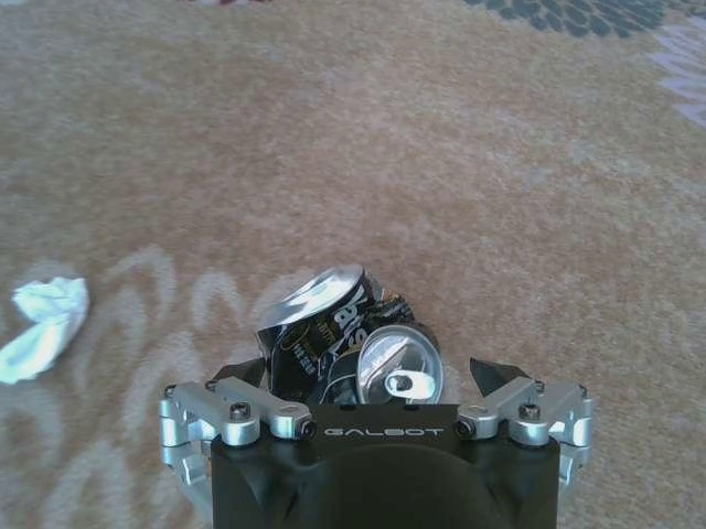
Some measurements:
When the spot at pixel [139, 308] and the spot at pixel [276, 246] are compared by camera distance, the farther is the spot at pixel [276, 246].
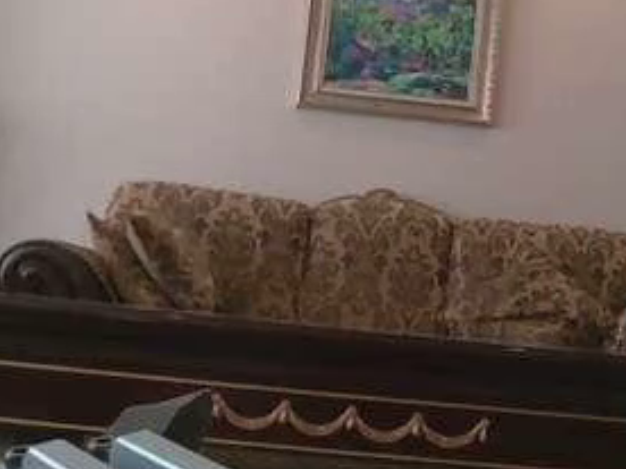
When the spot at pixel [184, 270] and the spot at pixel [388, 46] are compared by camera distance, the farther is the spot at pixel [388, 46].
